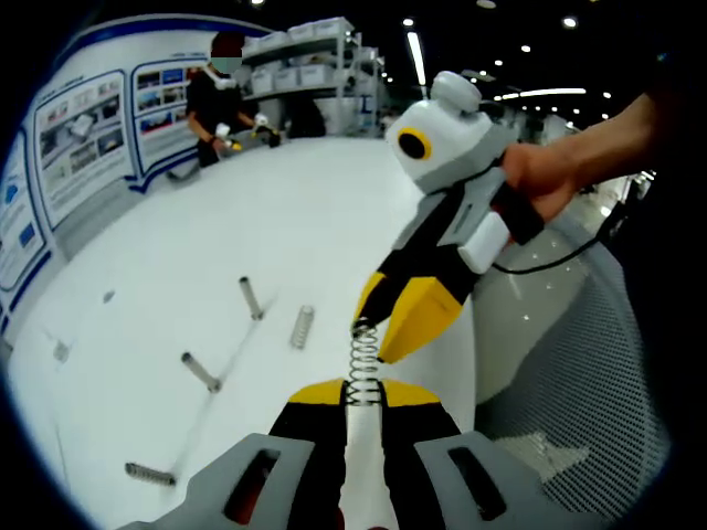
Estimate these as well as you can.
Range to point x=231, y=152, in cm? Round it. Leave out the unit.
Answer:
116
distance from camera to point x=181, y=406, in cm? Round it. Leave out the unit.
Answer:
15
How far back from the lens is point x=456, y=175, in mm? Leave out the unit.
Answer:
142
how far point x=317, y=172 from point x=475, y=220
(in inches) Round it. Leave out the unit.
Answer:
28
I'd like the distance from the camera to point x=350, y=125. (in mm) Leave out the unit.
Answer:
2374
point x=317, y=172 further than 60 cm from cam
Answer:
yes
